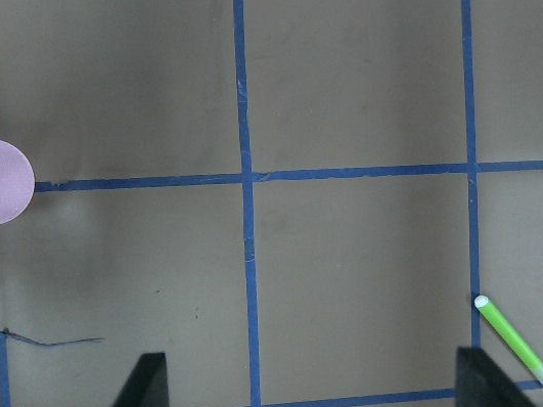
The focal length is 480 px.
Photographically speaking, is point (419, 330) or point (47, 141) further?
point (419, 330)

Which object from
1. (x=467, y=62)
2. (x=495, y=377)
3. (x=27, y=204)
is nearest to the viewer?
(x=495, y=377)

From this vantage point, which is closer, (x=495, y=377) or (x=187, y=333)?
(x=495, y=377)

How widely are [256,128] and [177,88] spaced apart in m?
0.087

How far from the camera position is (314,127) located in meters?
0.484

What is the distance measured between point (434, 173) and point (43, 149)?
394 mm

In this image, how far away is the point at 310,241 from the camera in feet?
1.608

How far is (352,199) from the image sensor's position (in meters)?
0.491

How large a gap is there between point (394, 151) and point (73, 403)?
412 mm

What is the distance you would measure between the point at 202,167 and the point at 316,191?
0.118m

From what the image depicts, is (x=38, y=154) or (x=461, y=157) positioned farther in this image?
(x=461, y=157)

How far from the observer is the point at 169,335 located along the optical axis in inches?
19.02

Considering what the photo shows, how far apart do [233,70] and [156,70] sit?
76 mm

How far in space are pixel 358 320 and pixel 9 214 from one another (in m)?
0.353

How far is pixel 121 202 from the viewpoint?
1.547 ft

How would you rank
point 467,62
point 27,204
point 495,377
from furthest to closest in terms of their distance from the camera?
point 467,62, point 27,204, point 495,377

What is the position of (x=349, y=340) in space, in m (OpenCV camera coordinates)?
(0.081, 0.142, 0.499)

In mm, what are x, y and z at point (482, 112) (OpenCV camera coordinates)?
(222, -95, 498)

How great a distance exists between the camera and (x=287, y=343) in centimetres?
49.4

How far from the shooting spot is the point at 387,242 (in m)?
0.497

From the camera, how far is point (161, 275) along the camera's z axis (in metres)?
0.479

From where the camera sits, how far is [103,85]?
1.521 feet

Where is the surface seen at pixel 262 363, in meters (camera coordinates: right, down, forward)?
(-0.009, 0.164, 0.493)
